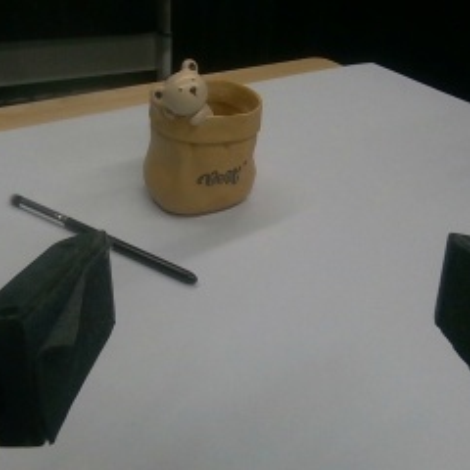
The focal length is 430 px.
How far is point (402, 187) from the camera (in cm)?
38.1
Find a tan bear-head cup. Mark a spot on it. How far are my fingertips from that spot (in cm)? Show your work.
Where the fingertips would meet: at (272, 259), depth: about 11.2 cm
Tan bear-head cup: at (206, 112), depth: about 26.8 cm
Forward = object depth - fingertip depth = 26.8 - 11.2 = 15.6 cm
Right of the fingertips: about -2.7 cm
Down from the fingertips: about -8.4 cm
Distance = sqrt(forward^2 + right^2 + down^2) = sqrt(15.6^2 + (-2.7)^2 + (-8.4)^2) = 17.9 cm
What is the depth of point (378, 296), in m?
0.270
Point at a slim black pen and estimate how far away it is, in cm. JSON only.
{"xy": [26, 204], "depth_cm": 29.7}
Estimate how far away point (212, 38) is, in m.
2.352
